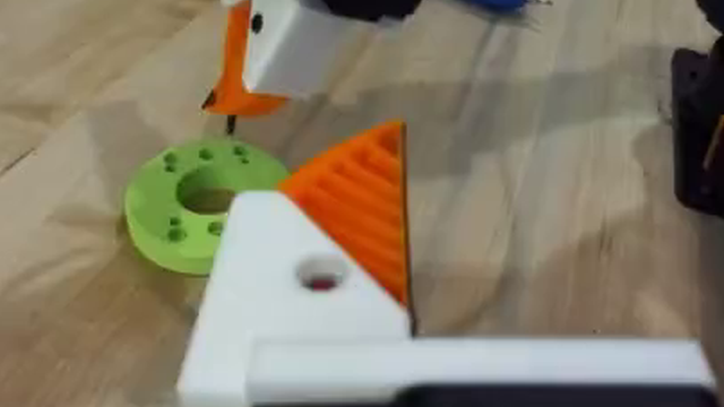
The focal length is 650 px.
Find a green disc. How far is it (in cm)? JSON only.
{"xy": [185, 187], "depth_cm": 35.9}
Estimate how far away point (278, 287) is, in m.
0.121
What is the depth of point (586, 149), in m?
0.455
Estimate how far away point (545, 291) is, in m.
0.354
